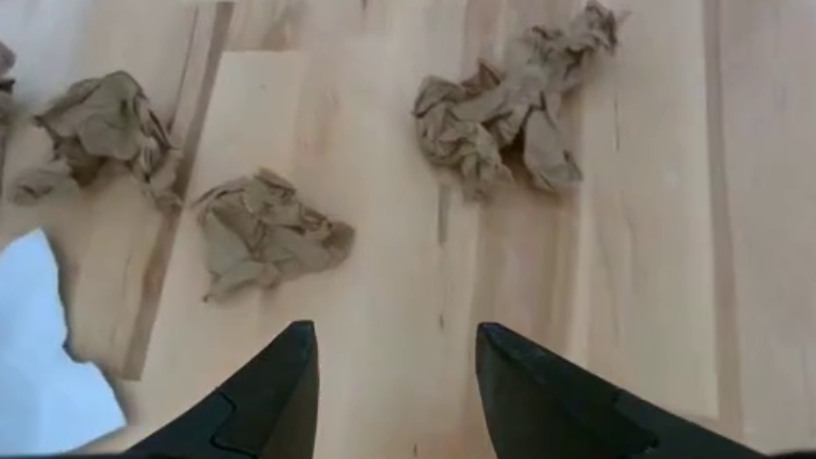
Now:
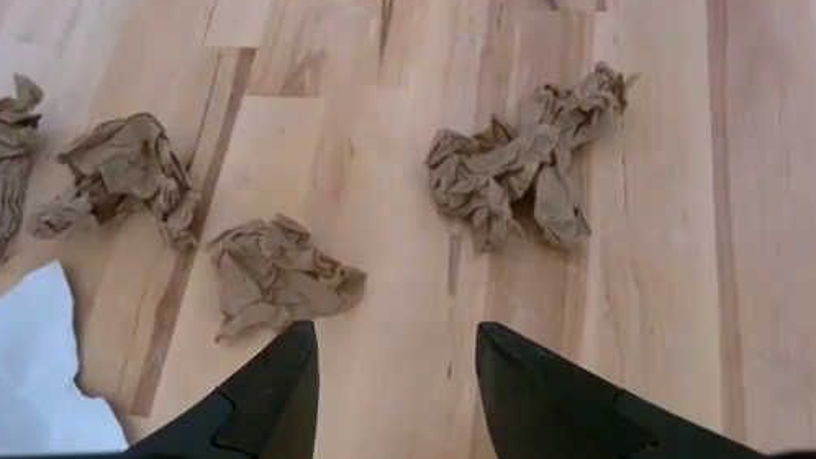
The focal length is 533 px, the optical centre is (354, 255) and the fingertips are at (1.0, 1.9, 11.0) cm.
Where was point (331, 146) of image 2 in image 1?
[315, 100]
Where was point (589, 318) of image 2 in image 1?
[581, 264]
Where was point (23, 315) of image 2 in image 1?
[8, 285]
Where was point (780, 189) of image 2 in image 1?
[775, 122]
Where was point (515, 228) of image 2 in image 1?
[505, 173]
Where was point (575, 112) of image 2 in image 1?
[565, 53]
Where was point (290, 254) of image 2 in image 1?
[275, 210]
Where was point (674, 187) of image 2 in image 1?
[666, 125]
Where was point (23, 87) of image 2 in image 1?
out of view
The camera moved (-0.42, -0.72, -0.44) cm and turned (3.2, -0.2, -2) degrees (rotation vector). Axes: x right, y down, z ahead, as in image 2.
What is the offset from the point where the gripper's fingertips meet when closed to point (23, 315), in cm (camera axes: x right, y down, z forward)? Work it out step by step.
Same point in image 1: (8, 285)
Lens distortion: small
Corrected for the turn = (8, 285) rotated by (-3.2, 0.2, 2) degrees = (8, 303)
Parallax in x = 8 − 23 = -15 px
Pixels from centre = 8 − 354 = -346 px
Depth = (focal length × move right − pixels from centre × move ahead) / parallax = (533 × (-0.42) − (-346) × (-0.44)) / (-15) = (-223.86 − 152.24) / (-15) = -376.1 / (-15) = 25.1 cm
Right of the camera ≈ -15.8 cm
Down from the camera ≈ 2.9 cm
From the fingertips = (right, down, depth) − fingertips = (-15.8, 2.9, 25.1) − (1.0, 1.9, 11.0) = (-16.8, 1.0, 14.1) cm
Would the fingertips close on that exact spot? no
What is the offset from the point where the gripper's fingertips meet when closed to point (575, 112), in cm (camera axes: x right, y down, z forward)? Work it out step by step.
Same point in image 1: (565, 53)
Lens distortion: small
Corrected for the turn = (565, 53) rotated by (-3.2, 0.2, 2) degrees = (569, 93)
Parallax in y = 93 − 112 = -19 px
Pixels from centre = 93 − 255 = -162 px
Depth = (focal length × move down − pixels from centre × move ahead) / parallax = (533 × (-0.72) − (-162) × (-0.44)) / (-19) = (-383.76 − 71.28) / (-19) = -455.04 / (-19) = 23.9 cm
Right of the camera = (x − centre x) × depth / focal length = (575 − 354) × 23.9 / 533 = 9.9 cm
Down from the camera = (y − centre y) × depth / focal length = (112 − 255) × 23.9 / 533 = -6.4 cm
From the fingertips = (right, down, depth) − fingertips = (9.9, -6.4, 23.9) − (1.0, 1.9, 11.0) = (8.9, -8.3, 12.9) cm
Would the fingertips close on that exact spot? no
